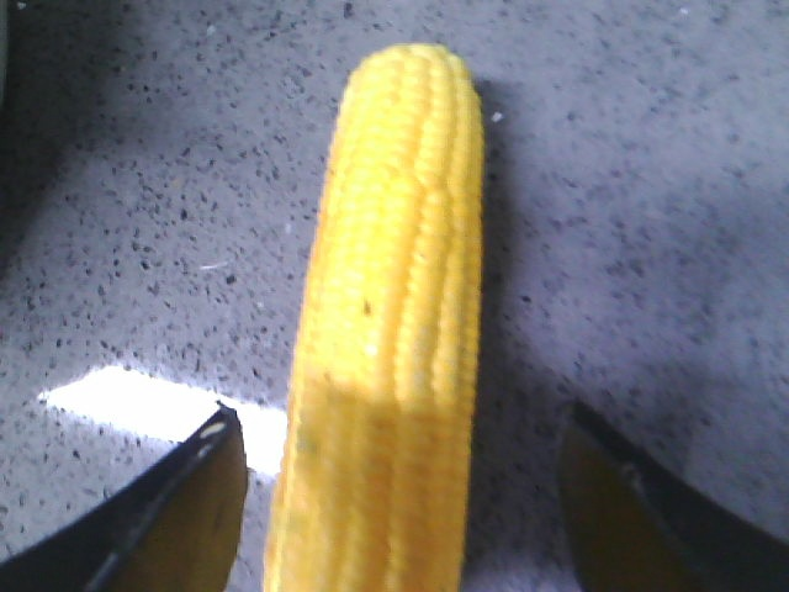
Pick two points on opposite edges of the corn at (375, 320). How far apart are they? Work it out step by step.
Real span ≈ 4.6 cm
Edges: (301, 314), (479, 329)
Span in the image = sqrt((479 - 301)^2 + (329 - 314)^2) = 179 px
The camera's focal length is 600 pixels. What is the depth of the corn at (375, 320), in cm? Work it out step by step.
Distance = focal length * real span / span in the image = 600 * 4.6 / 179 = 15.4 cm
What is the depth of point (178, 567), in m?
0.083
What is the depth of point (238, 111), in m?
0.204
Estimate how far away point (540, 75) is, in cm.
19.4
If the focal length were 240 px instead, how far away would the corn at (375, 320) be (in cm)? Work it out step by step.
Distance = focal length * real span / span in the image = 240 * 4.6 / 179 = 6.2 cm
